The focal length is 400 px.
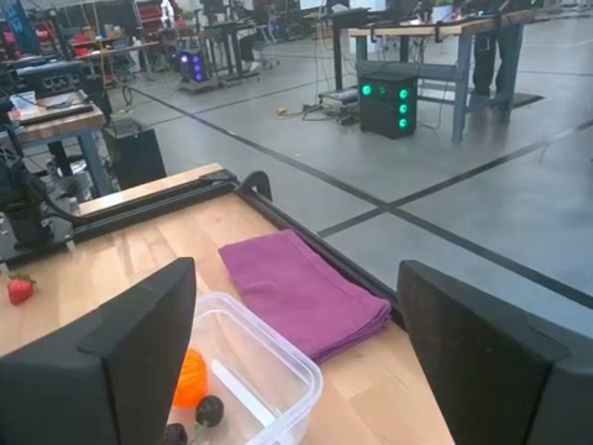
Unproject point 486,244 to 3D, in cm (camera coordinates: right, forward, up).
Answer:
(91.8, 204.1, -10.5)

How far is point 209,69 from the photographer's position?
5543 millimetres

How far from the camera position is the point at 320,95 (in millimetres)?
4457

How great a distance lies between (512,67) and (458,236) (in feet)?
6.865

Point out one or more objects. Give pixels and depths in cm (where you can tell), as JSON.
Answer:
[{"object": "clear square tupperware", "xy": [260, 366]}, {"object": "flat purple cloth", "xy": [305, 294], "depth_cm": 47.7}, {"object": "orange ball", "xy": [188, 378]}]

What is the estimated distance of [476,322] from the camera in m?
0.077

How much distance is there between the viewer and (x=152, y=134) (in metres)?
2.383

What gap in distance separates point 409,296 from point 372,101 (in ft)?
11.735

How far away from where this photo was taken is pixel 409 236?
2155 millimetres

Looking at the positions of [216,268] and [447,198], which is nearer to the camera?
[216,268]

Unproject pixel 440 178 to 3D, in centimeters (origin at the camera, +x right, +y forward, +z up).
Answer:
(93.4, 271.7, 28.8)

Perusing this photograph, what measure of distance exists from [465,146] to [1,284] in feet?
10.404

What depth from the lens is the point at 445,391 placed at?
8.8cm

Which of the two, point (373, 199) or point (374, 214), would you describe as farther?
point (373, 199)

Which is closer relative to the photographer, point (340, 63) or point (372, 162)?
point (372, 162)

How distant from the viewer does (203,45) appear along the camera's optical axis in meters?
5.268

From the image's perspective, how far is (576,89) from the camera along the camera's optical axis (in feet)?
13.228

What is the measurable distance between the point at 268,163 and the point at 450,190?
140.4 cm
